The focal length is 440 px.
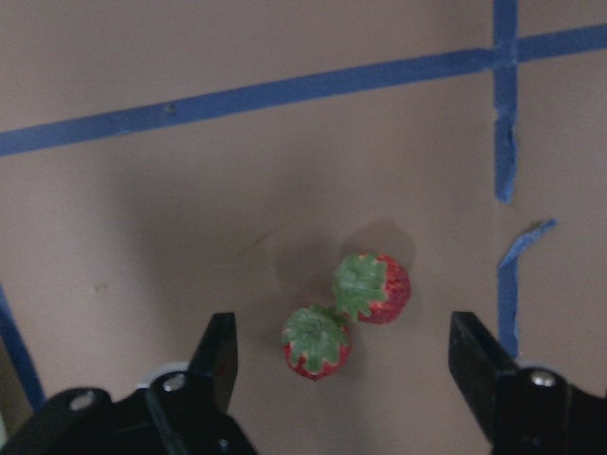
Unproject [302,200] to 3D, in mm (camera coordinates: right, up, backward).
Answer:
(-4, 11, -199)

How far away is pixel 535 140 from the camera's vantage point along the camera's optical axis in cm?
19.3

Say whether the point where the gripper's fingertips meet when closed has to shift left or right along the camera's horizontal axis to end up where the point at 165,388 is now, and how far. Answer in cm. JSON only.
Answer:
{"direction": "left", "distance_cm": 4.5}

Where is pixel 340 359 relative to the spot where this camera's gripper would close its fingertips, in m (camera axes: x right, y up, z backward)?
(0.001, -0.020, -0.033)

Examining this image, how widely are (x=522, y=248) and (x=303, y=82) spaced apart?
12.5 cm

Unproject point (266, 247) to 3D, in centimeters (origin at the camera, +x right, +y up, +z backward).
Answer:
(-2.0, -1.0, -20.5)

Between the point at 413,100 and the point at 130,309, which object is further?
the point at 130,309

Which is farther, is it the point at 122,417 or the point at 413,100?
the point at 413,100

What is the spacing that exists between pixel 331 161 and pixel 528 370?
0.12m

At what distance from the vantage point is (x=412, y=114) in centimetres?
18.9

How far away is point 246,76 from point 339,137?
1.82 inches

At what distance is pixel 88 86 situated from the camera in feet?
0.60

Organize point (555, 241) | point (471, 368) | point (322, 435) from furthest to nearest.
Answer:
point (322, 435)
point (555, 241)
point (471, 368)

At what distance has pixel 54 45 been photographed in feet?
0.59

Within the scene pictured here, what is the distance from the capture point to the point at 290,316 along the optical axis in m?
0.21

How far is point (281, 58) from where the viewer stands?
18.1cm

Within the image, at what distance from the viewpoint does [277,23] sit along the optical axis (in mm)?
177

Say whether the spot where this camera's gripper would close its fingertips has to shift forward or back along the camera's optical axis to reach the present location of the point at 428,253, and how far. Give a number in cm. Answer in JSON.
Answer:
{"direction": "forward", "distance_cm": 4.8}

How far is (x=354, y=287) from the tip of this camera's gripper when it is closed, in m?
0.03

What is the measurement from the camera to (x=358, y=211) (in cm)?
20.1

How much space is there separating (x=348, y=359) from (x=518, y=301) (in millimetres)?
88

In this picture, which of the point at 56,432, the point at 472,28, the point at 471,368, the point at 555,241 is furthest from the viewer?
the point at 555,241

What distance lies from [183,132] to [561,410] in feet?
0.54

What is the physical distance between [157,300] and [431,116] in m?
0.15

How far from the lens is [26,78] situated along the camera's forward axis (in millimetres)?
182

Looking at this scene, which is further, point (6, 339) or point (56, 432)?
point (6, 339)

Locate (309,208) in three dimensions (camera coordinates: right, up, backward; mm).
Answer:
(-1, 8, -200)
